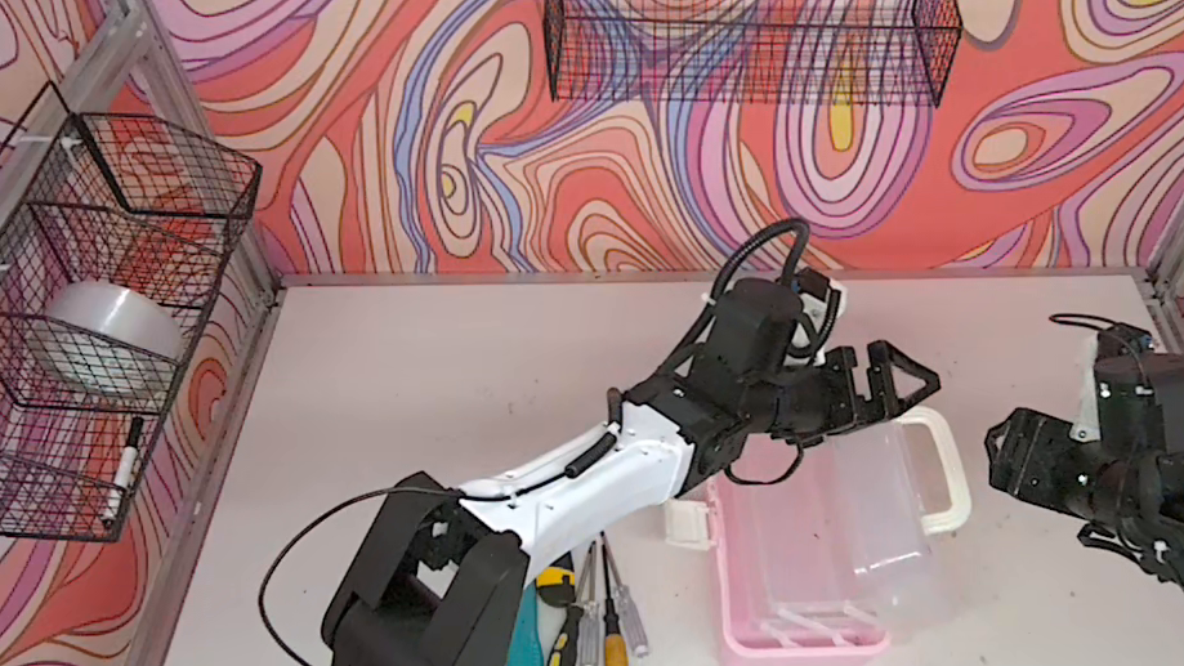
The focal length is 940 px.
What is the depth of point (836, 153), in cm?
115.4
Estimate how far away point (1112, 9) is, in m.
1.013
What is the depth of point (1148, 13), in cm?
102.0
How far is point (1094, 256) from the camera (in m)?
1.289
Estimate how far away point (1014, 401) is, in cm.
112.3
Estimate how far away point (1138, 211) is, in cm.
122.8
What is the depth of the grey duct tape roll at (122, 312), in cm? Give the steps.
Actual size ≈ 11.0 cm
Endpoints: (54, 292), (190, 333)
Size in the image = √((190 − 54)² + (333 − 292)²) = 142 px
Depth = focal length × actual size ÷ size in the image = 940 × 11.0 ÷ 142 = 72.8 cm
